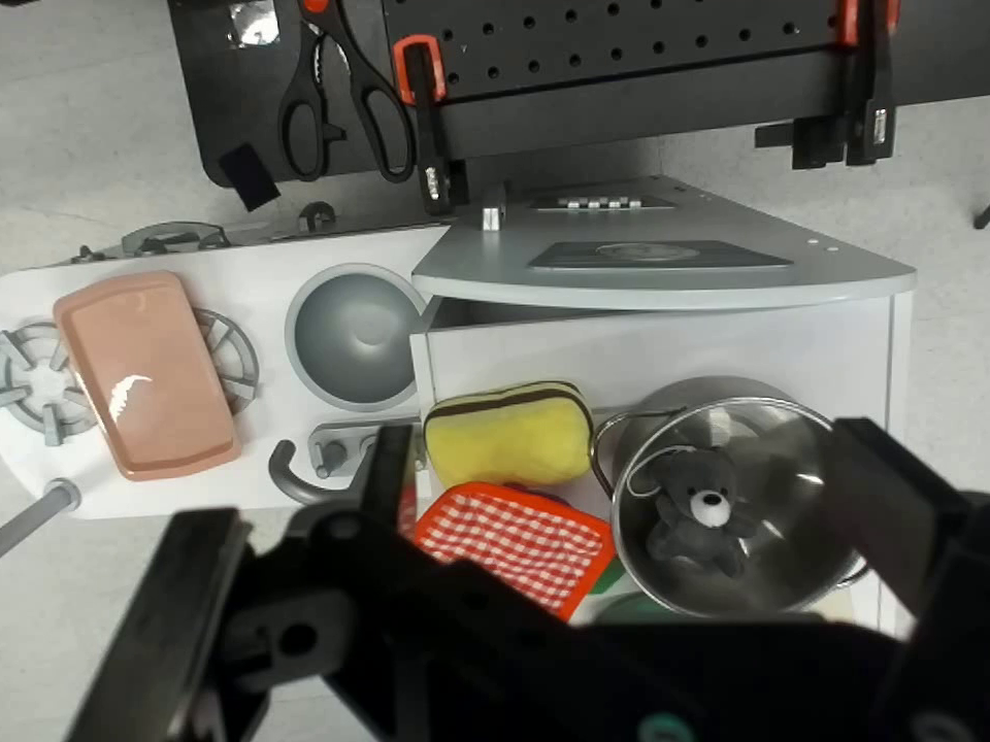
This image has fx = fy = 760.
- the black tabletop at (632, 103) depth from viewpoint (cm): 48.3
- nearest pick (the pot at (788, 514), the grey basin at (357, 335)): pot
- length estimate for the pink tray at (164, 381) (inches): 9.0
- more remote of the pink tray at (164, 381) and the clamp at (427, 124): pink tray
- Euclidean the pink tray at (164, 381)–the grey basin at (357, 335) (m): 0.215
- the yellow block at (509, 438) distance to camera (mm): 372
